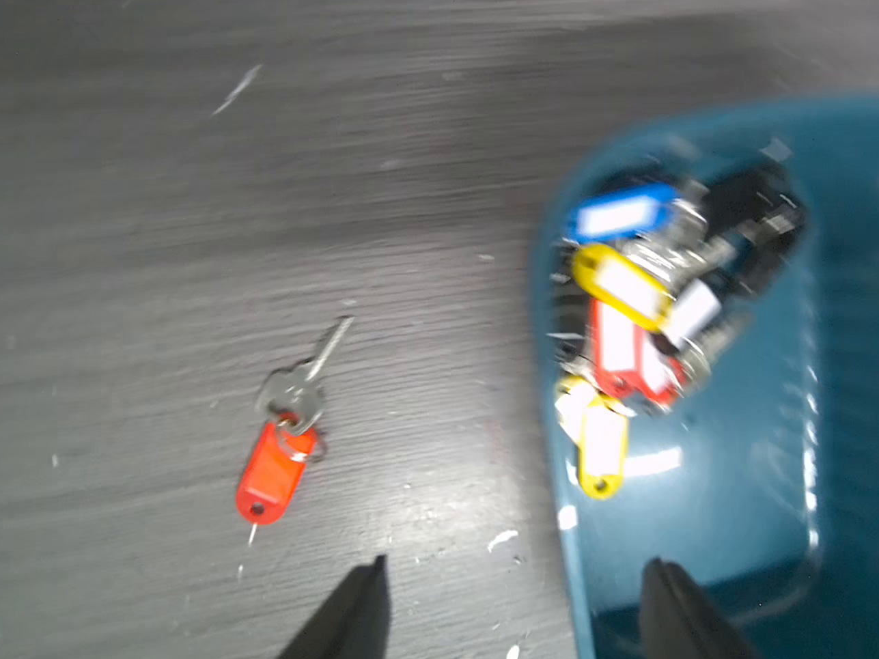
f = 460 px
Q: If you index the photo as a matrix with rows counted from the top, does the small yellow-tagged key at <615, 282> sit in a later row than the red-tagged key at <278, 461>?
A: no
Q: Cutting the photo along a vertical line between the small yellow-tagged key at <615, 282> and the red-tagged key at <278, 461>, which half, left or right, would the small yellow-tagged key at <615, 282> end up in?
A: right
Q: To bring the red-tagged key at <278, 461> to the middle of the view, should the image content be dragged left or right?
A: right
Q: Suppose the gripper picks items starting from the bottom of the frame and working up. Which of the red-tagged key at <278, 461> or the small yellow-tagged key at <615, 282> does it pick second?
A: the small yellow-tagged key
